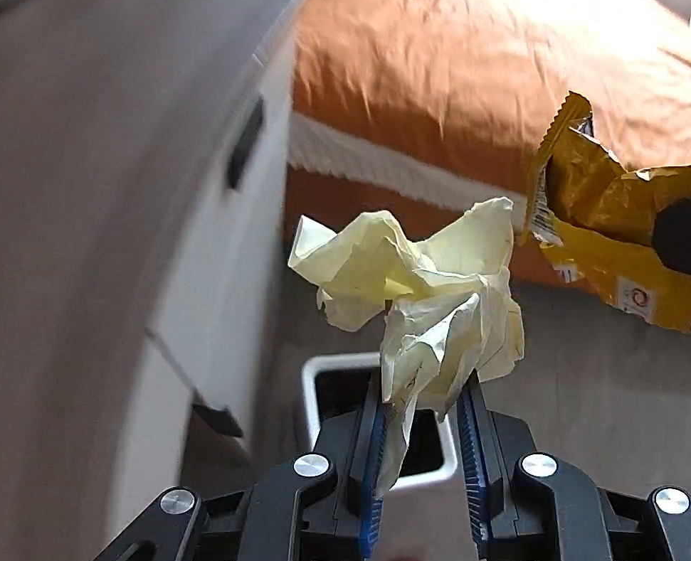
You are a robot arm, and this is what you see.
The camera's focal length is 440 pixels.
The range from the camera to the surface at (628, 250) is 10.5 cm.
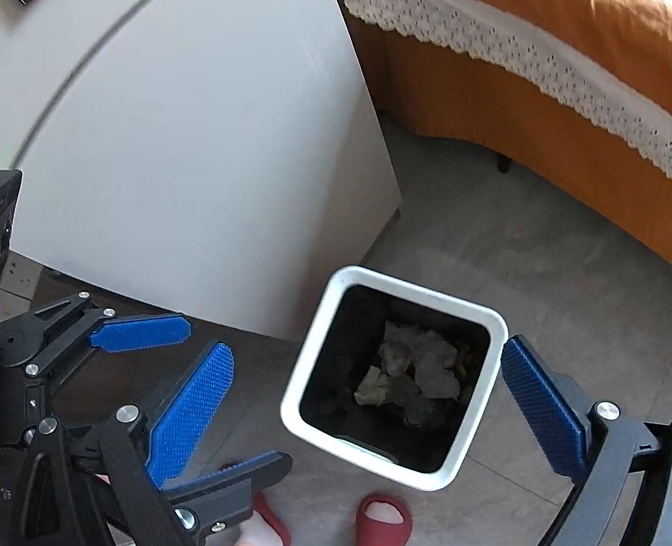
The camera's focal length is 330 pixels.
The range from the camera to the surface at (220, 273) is 33.7 cm.
